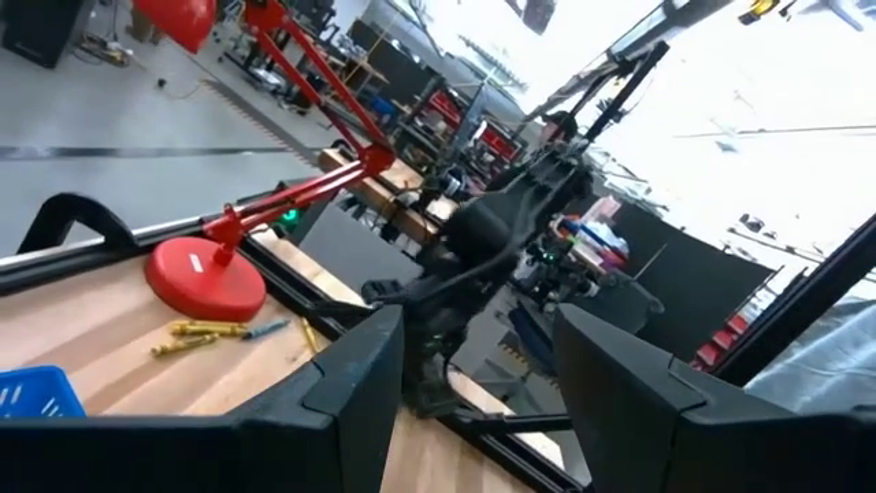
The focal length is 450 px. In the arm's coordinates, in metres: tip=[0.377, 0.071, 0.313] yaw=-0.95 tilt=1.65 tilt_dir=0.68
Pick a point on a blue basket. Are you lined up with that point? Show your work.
Blue basket: at (37, 396)
Spot straight below the gripper: below the picture
Error right in the picture ≈ -0.158 m
Error up in the picture ≈ 0.171 m
Picture right, in the arm's axes = (cos(yaw), sin(yaw)) = (cos(-0.95), sin(-0.95)) = (0.582, -0.813)
Picture up, in the arm's axes = (-sin(yaw), cos(yaw)) = (0.813, 0.582)
Move = error right × picture right + error up × picture up = -0.158 × (0.582, -0.813) + 0.171 × (0.813, 0.582) = (0.047, 0.228) m
New position = tip + move = (0.377, 0.071) + (0.047, 0.228) = (0.424, 0.299) m
Distance to move = √(0.047² + 0.228²) = 0.233 m
Lined up (within 0.02 m)? 0.233 ≥ 0.02, so no
